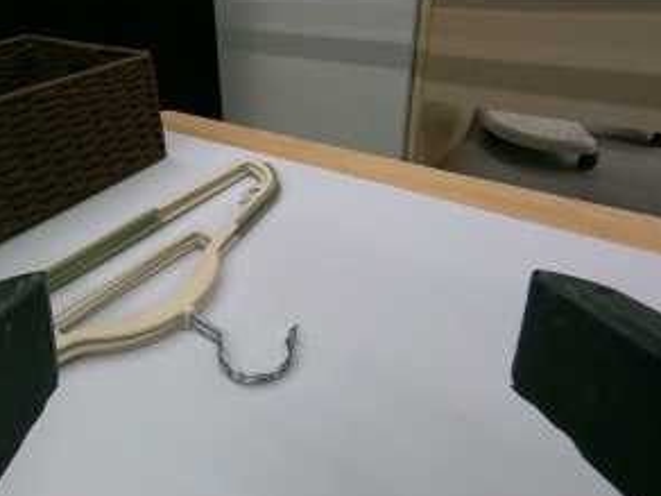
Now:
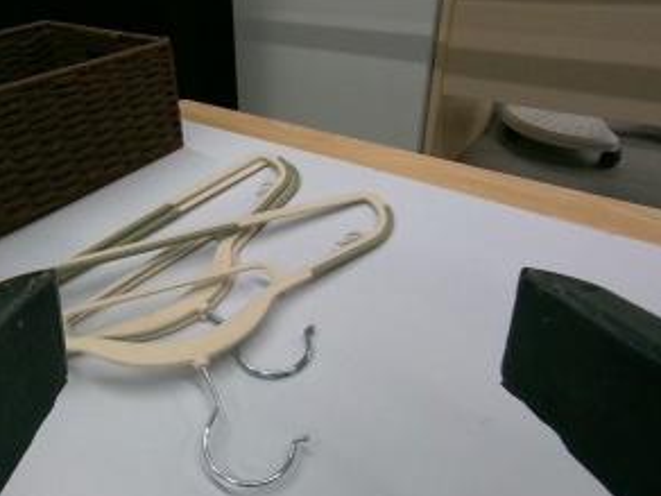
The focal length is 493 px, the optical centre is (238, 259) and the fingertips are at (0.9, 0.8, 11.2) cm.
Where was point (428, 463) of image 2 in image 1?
[410, 462]
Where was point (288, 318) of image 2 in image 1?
[272, 321]
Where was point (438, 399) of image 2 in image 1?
[419, 400]
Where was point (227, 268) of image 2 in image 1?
[212, 273]
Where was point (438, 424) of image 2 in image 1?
[419, 425]
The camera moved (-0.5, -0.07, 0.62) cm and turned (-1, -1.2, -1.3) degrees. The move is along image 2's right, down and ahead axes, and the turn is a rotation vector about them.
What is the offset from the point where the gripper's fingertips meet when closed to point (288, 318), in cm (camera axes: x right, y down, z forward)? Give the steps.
Match in image 1: (272, 321)
Lens distortion: small
Without the rotation = (272, 321) rotated by (1, 1.2, 1.3) degrees = (281, 313)
Parallax in x = 281 - 288 = -7 px, too small to triangulate
Estimated depth ≈ 33.2 cm
Right of the camera = (x - centre x) * depth / focal length = (288 - 238) * 33.2 / 493 = 3.4 cm
Down from the camera = (y - centre y) * depth / focal length = (318 - 259) * 33.2 / 493 = 4.0 cm
Offset = (right, down, depth) - fingertips = (3.4, 4.0, 33.2) - (0.9, 0.8, 11.2) = (2.5, 3.2, 22.0) cm
Would the fingertips close on that exact spot? no
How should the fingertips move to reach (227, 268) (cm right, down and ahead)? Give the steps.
Match in image 1: (212, 273)
Lens distortion: small
Without the rotation = (212, 273) rotated by (1, 1.2, 1.3) degrees = (222, 264)
Parallax in x = 222 - 227 = -5 px, too small to triangulate
Estimated depth ≈ 36.9 cm
Right of the camera = (x - centre x) * depth / focal length = (227 - 238) * 36.9 / 493 = -0.8 cm
Down from the camera = (y - centre y) * depth / focal length = (268 - 259) * 36.9 / 493 = 0.7 cm
Offset = (right, down, depth) - fingertips = (-0.8, 0.7, 36.9) - (0.9, 0.8, 11.2) = (-1.7, -0.1, 25.7) cm
Would the fingertips close on that exact spot? no
